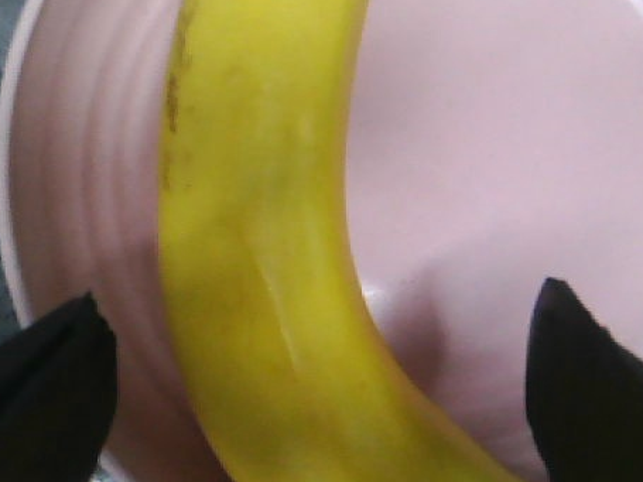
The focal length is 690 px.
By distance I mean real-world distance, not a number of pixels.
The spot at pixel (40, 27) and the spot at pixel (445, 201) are 10.0 centimetres apart.
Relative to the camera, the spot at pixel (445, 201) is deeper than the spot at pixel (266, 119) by 6.4 centimetres.
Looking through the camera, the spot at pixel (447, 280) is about 17.2 centimetres away.
